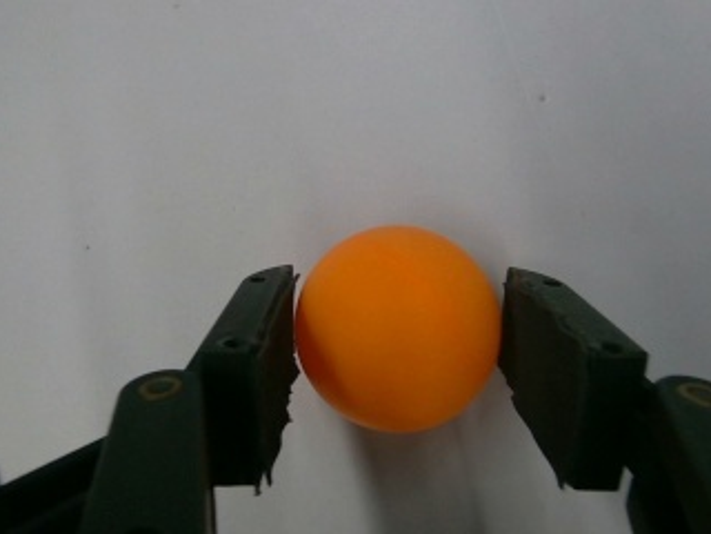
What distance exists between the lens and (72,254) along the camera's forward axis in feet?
0.422

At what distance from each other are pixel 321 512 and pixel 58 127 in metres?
0.125

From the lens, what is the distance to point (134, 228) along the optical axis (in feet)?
0.416

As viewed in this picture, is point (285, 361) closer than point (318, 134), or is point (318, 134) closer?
point (285, 361)

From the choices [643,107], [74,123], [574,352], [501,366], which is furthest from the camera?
[74,123]

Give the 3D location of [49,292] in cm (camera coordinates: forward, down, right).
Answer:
(12.8, 0.7, -8.2)

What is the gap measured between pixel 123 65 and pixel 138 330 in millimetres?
74

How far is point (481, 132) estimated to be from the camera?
0.118 metres

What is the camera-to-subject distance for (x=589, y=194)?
0.112 meters

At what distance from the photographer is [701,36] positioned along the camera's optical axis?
11.4 centimetres

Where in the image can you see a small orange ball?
(396, 328)

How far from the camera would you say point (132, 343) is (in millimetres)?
123

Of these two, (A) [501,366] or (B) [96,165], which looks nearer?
(A) [501,366]

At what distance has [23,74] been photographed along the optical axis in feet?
0.453

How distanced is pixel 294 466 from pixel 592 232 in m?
0.088

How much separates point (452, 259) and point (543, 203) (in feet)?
0.149

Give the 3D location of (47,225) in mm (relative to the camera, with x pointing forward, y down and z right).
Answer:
(131, -11, -85)

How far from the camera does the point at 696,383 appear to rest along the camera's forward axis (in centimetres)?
6.6
